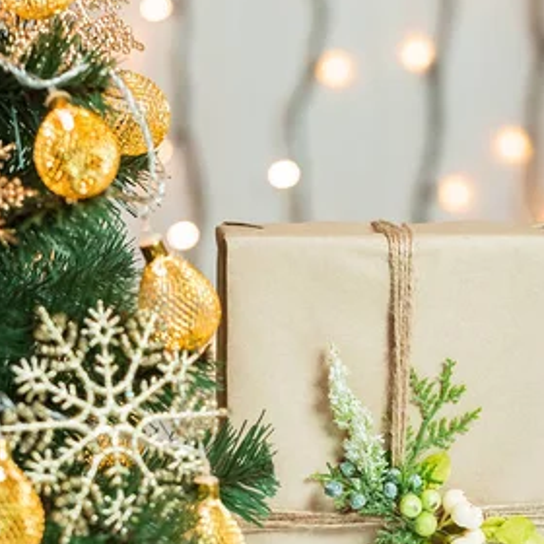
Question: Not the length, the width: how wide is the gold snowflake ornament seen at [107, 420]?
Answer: 10.4 cm

